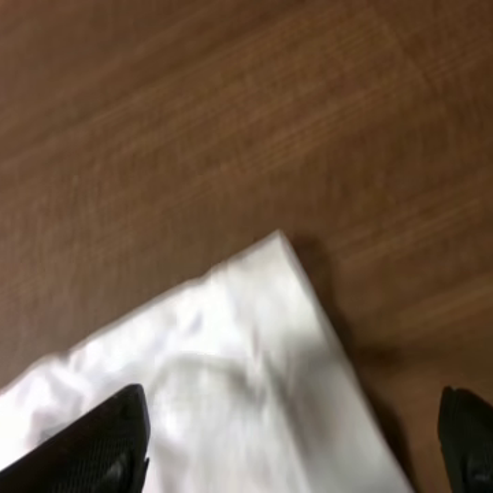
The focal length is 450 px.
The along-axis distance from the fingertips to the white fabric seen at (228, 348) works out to 1.4 inches.
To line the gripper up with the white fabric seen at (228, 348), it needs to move 0.9 inches left.
